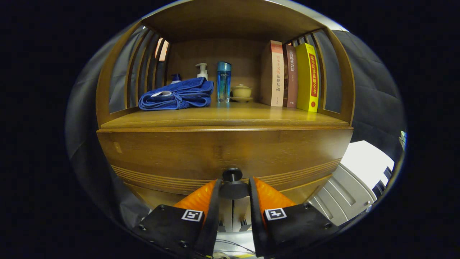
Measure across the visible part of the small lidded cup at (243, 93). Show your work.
True span: about 7.4 cm
Endpoints: (231, 93), (251, 93)
Span in pixels = 251 - 231 = 20 px
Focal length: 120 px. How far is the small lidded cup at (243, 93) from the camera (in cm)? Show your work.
Distance = focal length * true span / span in pixels = 120 * 7.4 / 20 = 44.4 cm
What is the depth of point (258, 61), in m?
0.440
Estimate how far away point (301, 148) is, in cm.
16.8
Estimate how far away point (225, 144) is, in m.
0.151
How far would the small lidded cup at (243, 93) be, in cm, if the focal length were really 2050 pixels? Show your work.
Distance = focal length * true span / span in pixels = 2050 * 7.4 / 20 = 758.5 cm
